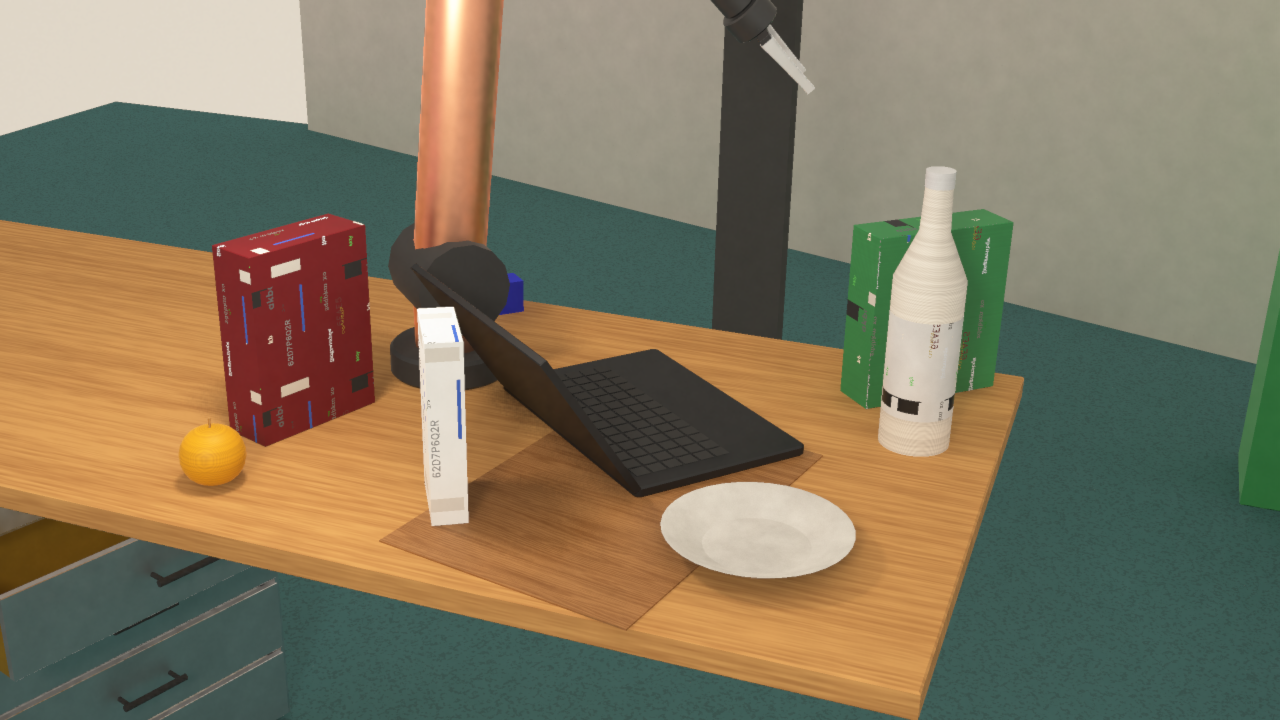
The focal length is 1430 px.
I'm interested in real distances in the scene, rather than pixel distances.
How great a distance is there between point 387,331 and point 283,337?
0.334 meters

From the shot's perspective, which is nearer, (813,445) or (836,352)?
(813,445)

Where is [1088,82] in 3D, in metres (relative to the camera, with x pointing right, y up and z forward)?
(1.354, 0.838, 4.328)

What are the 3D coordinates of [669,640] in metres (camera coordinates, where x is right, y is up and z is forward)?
(0.025, -0.234, 1.197)

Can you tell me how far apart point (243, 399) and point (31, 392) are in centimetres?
29.6

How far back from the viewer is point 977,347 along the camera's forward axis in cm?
166.0

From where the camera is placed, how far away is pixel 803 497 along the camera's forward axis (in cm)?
138.1

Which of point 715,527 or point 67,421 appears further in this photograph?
point 67,421

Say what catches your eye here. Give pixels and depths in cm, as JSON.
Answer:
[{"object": "box", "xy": [443, 415], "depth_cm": 131.2}, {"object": "bottle", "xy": [924, 330], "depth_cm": 146.2}]

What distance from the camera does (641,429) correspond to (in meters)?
1.530

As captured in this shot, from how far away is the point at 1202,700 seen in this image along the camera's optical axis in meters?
2.708

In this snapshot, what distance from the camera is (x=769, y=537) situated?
4.396 feet

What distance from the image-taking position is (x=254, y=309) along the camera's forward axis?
1.447 m

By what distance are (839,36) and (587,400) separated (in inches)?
137.06

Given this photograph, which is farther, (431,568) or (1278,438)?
(1278,438)

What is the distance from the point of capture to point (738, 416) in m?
1.568

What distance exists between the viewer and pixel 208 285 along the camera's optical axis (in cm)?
195.9

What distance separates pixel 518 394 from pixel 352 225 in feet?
0.843
